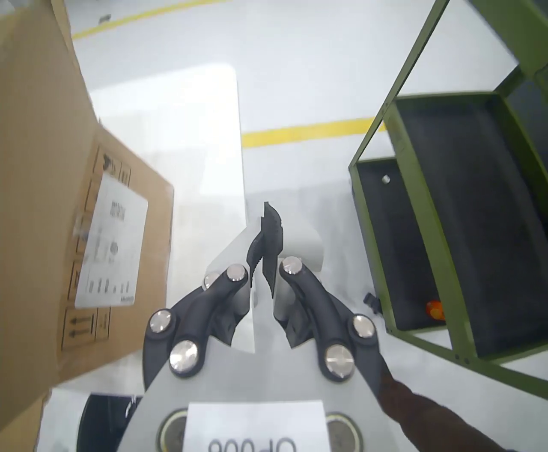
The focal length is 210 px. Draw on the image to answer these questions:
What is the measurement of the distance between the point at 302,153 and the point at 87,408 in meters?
1.231

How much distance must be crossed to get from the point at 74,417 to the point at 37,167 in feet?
4.259

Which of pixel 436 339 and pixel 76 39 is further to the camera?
pixel 76 39

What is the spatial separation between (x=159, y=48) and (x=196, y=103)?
5.160 ft

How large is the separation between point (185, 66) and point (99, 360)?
1.687 metres

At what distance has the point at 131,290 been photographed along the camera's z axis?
9.01 inches

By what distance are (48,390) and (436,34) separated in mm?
2234

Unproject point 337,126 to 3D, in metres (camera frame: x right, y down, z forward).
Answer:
(0.390, -0.501, 1.068)

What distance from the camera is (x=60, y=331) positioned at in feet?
0.486

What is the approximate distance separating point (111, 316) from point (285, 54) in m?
1.630

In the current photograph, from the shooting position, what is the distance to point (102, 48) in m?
1.509

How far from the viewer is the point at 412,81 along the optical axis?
113.1 centimetres

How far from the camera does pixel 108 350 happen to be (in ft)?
0.623

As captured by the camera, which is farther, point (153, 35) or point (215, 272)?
point (153, 35)

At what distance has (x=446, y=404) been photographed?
2.204 feet

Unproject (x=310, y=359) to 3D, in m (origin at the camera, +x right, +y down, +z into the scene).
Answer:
(0.014, 0.041, 0.060)

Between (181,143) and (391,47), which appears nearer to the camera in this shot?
(181,143)

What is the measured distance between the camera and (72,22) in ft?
5.671

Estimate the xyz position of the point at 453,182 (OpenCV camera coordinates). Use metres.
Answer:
(0.482, -0.095, 0.485)

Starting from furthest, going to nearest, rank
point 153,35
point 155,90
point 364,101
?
1. point 153,35
2. point 364,101
3. point 155,90

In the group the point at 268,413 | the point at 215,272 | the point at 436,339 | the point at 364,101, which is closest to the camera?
the point at 268,413

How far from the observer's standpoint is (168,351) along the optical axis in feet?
0.208

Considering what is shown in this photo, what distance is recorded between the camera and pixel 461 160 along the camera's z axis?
502mm
